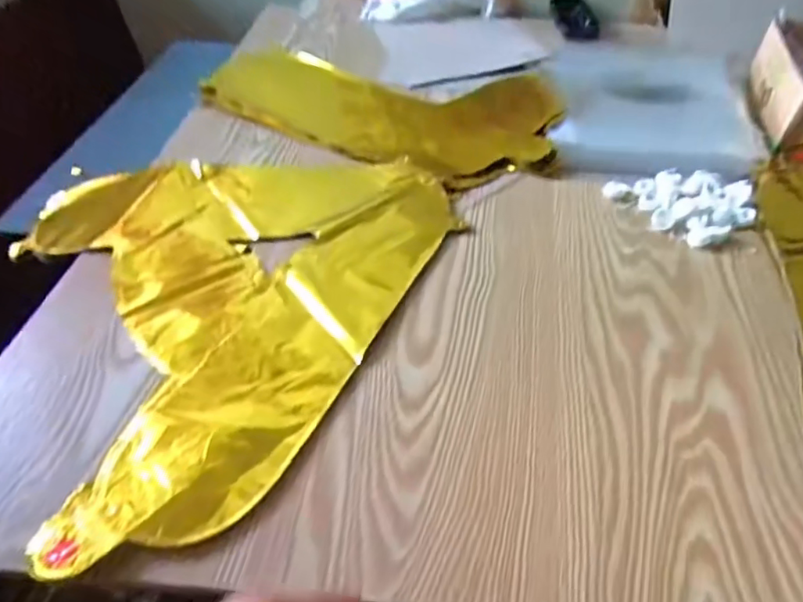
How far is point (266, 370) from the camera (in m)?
0.438
